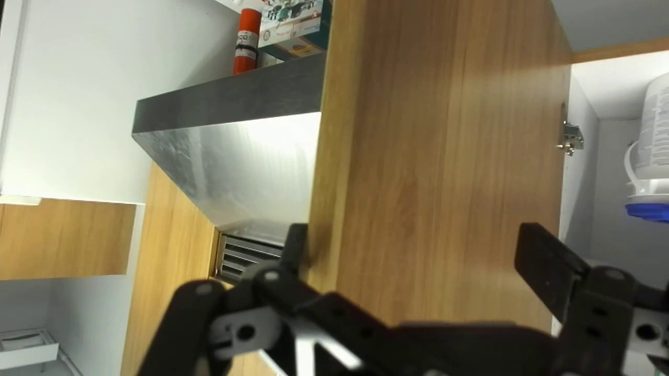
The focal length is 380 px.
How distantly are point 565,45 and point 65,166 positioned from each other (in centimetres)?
137.7

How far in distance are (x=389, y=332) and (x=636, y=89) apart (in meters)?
0.683

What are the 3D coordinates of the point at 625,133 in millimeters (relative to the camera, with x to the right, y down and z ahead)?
(535, -103, 710)

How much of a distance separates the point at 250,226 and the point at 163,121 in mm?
323

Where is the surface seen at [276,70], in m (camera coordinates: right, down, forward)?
(-0.081, -0.161, 0.519)

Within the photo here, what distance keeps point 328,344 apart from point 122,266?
104.48 inches

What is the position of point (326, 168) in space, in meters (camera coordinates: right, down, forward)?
(-0.004, -0.008, 0.155)

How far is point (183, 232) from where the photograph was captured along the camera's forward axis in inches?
45.71

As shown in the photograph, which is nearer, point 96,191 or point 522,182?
point 522,182

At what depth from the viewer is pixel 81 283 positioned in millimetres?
2969

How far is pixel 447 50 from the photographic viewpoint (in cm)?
22.3

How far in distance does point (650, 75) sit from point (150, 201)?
4.440 feet

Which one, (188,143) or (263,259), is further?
(263,259)

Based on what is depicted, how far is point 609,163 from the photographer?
72.4 cm

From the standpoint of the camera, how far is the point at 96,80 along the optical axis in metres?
1.268

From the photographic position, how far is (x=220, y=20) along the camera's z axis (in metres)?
1.538

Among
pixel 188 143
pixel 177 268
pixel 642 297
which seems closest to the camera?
pixel 642 297

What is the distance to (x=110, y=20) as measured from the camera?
128.1 cm

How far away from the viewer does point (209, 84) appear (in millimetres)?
636

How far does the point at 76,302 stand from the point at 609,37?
3.616 meters

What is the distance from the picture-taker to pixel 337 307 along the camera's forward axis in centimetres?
9.4

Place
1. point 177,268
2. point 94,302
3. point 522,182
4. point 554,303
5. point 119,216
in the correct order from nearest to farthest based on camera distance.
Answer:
point 554,303
point 522,182
point 177,268
point 119,216
point 94,302

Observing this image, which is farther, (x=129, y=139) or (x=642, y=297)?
(x=129, y=139)
